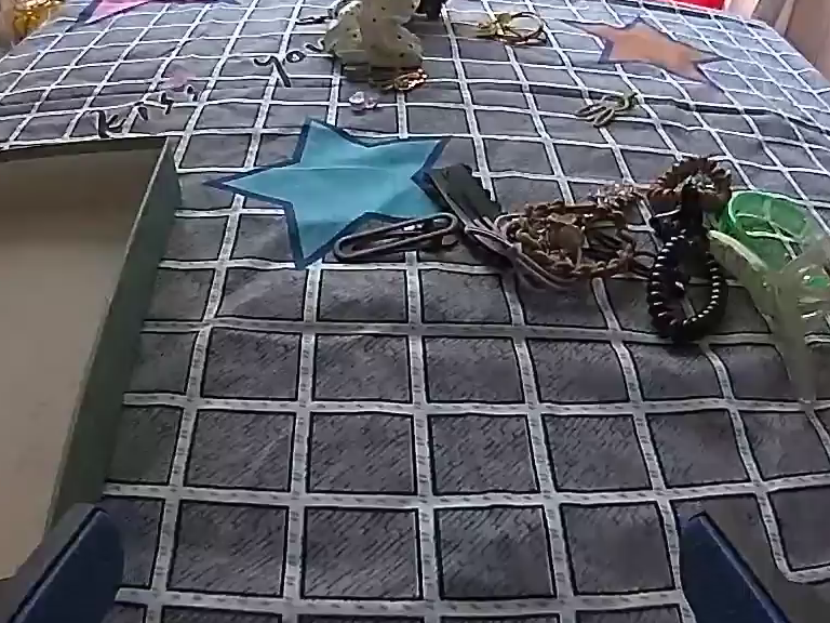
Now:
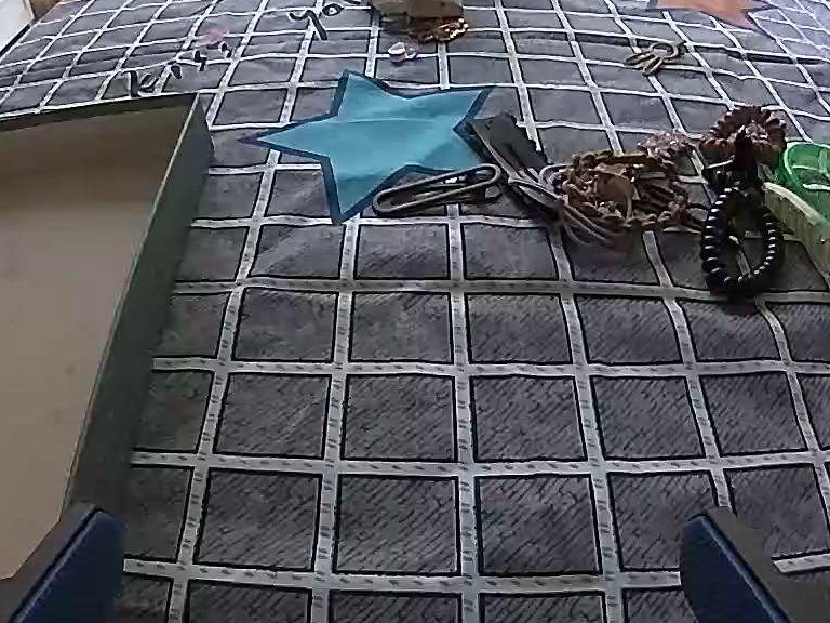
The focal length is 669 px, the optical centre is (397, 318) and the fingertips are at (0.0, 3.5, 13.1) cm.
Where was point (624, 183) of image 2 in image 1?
[574, 232]
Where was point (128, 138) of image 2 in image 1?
[98, 179]
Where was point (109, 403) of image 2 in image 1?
[85, 437]
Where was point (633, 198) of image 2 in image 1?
[583, 246]
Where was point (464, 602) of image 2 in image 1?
out of view
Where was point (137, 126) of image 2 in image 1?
[107, 166]
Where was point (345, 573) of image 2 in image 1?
[312, 599]
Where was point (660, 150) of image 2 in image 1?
[610, 200]
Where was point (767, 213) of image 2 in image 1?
[712, 260]
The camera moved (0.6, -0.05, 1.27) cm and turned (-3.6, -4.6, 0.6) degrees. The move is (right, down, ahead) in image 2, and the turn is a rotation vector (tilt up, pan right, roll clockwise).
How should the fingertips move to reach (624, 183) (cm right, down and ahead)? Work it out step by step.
In image 1: (574, 232)
Lens distortion: too large to triangulate
Estimated depth ≈ 28.6 cm
Right of the camera ≈ 10.2 cm
Down from the camera ≈ -6.1 cm
Offset = (right, down, depth) − fingertips = (10.2, -6.1, 28.6) − (0.0, 3.5, 13.1) = (10.2, -9.6, 15.5) cm
Between the fingers? no
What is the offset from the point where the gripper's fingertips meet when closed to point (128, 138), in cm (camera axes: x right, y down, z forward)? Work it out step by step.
In image 1: (98, 179)
Lens distortion: too large to triangulate
Estimated depth ≈ 30.4 cm
Right of the camera ≈ -13.3 cm
Down from the camera ≈ -8.9 cm
Offset = (right, down, depth) − fingertips = (-13.3, -8.9, 30.4) − (0.0, 3.5, 13.1) = (-13.3, -12.4, 17.3) cm
Between the fingers? no
